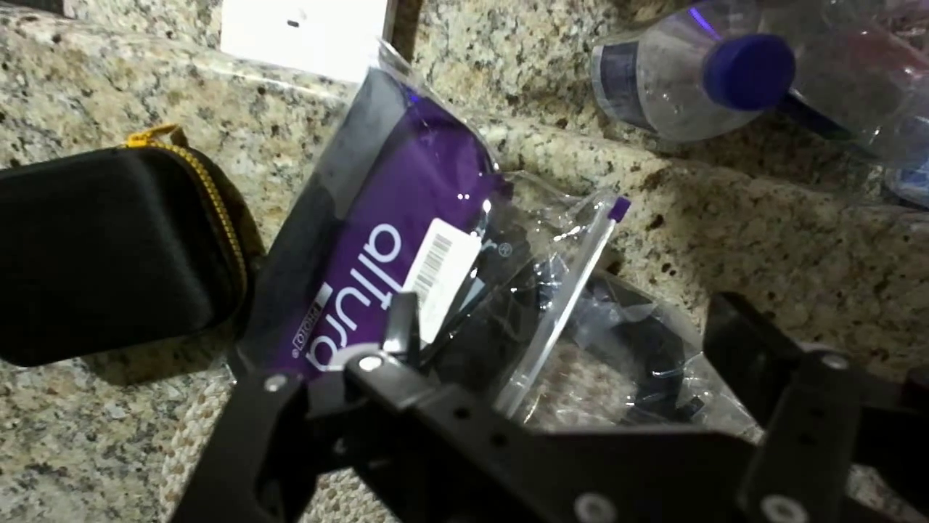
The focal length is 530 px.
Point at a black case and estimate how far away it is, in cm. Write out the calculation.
Location: (109, 246)
Edge pixels: (100, 150), (139, 343)
Size in the image = √((139 − 100)² + (343 − 150)²) = 197 px
Actual size ≈ 9.4 cm
Depth = focal length × actual size / size in the image = 530 × 9.4 / 197 = 25.3 cm
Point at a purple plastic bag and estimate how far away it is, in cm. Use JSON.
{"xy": [428, 171], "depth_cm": 23.2}
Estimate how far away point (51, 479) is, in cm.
36.1
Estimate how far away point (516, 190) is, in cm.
26.9
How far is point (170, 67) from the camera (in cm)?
27.2
